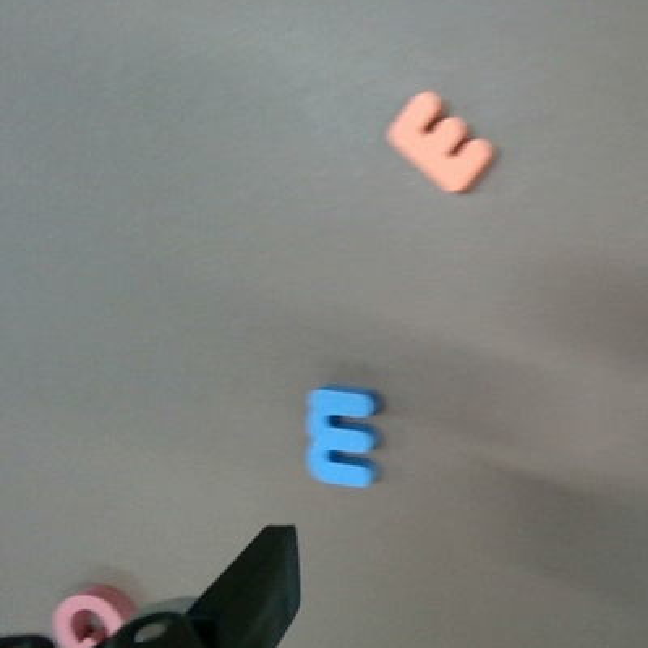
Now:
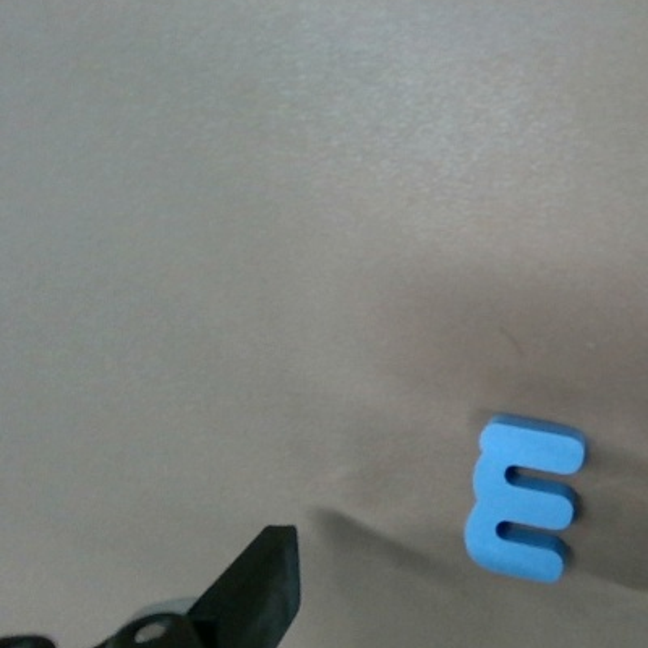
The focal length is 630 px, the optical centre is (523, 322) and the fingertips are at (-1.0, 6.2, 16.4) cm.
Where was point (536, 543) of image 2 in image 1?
[353, 463]
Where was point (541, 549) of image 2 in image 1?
[357, 466]
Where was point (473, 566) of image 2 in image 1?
[314, 480]
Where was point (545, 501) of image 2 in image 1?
[355, 436]
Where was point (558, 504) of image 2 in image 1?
[363, 437]
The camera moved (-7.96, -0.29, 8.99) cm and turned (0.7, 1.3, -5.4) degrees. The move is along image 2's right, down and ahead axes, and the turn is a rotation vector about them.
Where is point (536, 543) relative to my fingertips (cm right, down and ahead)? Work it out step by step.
Same point in image 1: (353, 463)
Lens distortion: small
With the camera's turn undone = (353, 463) rotated by (-0.7, -1.3, 5.4) degrees = (324, 455)
Shift in x = 324 − 536 = -212 px
Pixels from centre = 324 − 523 = -199 px
Depth = (focal length × move right − pixels from centre × move ahead) ÷ shift = (630 × (-7.96) − (-199) × 8.99) ÷ (-212) = (-5014.8 − (-1789.01)) ÷ (-212) = -3225.79 ÷ (-212) = 15.2 cm
Right of the camera = (x − centre x) × depth ÷ focal length = (536 − 523) × 15.2 ÷ 630 = 0.3 cm
Down from the camera = (y − centre y) × depth ÷ focal length = (543 − 322) × 15.2 ÷ 630 = 5.3 cm
From the fingertips = (right, down, depth) − fingertips = (0.3, 5.3, 15.2) − (-1.0, 6.2, 16.4) = (1.3, -0.9, -1.2) cm
Is that point where the fingertips would close? yes
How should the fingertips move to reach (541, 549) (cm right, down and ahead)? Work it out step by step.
Same point in image 1: (357, 466)
Lens distortion: small
With the camera's turn undone = (357, 466) rotated by (-0.7, -1.3, 5.4) degrees = (328, 458)
Shift in x = 328 − 541 = -213 px
Pixels from centre = 328 − 523 = -195 px
Depth = (focal length × move right − pixels from centre × move ahead) ÷ shift = (630 × (-7.96) − (-195) × 8.99) ÷ (-213) = (-5014.8 − (-1753.05)) ÷ (-213) = -3261.75 ÷ (-213) = 15.3 cm
Right of the camera = (x − centre x) × depth ÷ focal length = (541 − 523) × 15.3 ÷ 630 = 0.4 cm
Down from the camera = (y − centre y) × depth ÷ focal length = (549 − 322) × 15.3 ÷ 630 = 5.5 cm
From the fingertips = (right, down, depth) − fingertips = (0.4, 5.5, 15.3) − (-1.0, 6.2, 16.4) = (1.4, -0.7, -1.1) cm
Is that point where the fingertips would close? yes
